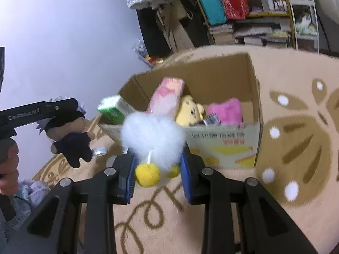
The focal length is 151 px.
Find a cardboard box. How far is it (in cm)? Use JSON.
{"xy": [222, 145], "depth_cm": 15.5}
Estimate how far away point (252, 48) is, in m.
0.422
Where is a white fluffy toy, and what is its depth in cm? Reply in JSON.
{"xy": [152, 138], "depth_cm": 9.4}
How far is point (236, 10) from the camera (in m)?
0.757
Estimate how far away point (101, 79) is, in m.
1.216
